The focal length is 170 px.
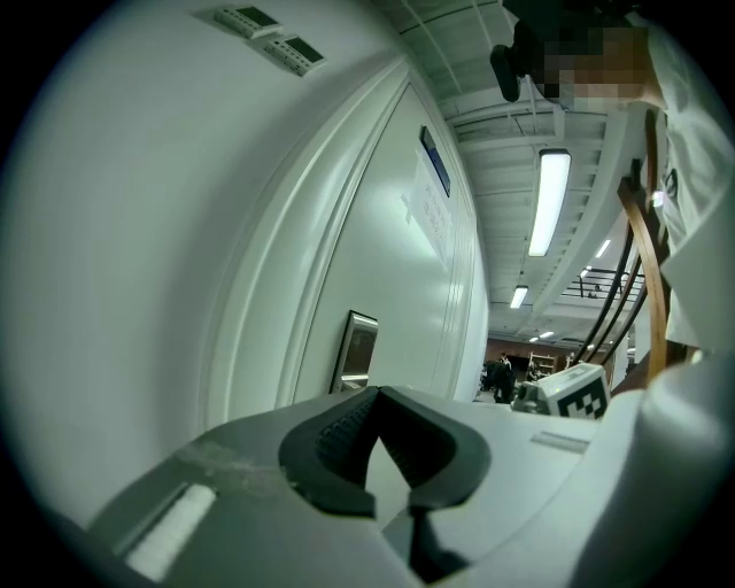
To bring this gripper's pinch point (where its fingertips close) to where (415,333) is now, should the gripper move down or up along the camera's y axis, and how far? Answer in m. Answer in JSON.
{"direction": "down", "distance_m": 0.047}

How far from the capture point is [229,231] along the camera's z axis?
13.0cm

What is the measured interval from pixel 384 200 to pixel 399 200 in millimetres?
59

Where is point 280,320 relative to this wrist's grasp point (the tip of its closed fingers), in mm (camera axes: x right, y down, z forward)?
(-105, -26, 64)

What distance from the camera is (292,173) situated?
149mm

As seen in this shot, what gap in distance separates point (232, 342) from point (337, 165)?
0.823 feet

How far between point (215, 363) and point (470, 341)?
148.5 cm

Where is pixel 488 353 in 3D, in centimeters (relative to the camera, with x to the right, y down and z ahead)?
(318.7, 154.7, 403.8)

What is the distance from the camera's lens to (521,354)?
12.075 ft

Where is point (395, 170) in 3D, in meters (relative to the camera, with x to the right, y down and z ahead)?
(0.056, -0.280, 0.335)

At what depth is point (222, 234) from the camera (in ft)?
0.412

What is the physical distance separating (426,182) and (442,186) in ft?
0.555

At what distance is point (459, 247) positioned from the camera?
75.4 cm

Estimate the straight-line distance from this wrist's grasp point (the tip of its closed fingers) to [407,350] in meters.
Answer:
0.332

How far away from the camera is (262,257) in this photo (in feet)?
0.461

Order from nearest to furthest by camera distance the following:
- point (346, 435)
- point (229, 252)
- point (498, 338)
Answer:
point (346, 435), point (229, 252), point (498, 338)

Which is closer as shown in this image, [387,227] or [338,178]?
[338,178]

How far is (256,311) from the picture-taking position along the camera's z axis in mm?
148

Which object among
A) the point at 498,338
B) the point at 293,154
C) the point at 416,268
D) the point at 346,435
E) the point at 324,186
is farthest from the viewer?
the point at 498,338

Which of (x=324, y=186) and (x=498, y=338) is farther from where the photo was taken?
(x=498, y=338)

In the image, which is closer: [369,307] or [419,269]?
[369,307]

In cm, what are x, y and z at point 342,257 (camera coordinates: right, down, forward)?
(-4.0, -5.6, 24.7)

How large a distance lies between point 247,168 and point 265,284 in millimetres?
123

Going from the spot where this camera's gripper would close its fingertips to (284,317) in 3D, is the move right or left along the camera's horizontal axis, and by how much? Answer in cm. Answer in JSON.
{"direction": "left", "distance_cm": 10.2}

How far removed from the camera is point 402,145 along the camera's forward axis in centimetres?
35.1

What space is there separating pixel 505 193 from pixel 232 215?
1.781 metres

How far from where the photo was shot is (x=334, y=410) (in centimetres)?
6.8
